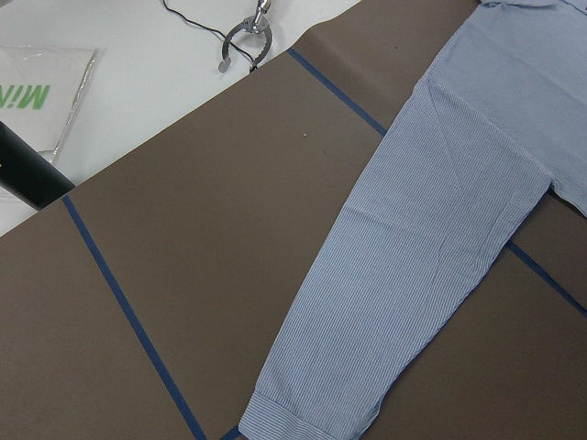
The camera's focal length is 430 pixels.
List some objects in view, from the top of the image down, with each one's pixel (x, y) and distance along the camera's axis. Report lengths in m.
metal ring clamp: [253, 25], 0.816 m
clear plastic bag: [42, 88], 0.853 m
blue striped shirt: [497, 120], 0.566 m
black cylindrical object: [26, 174], 0.640 m

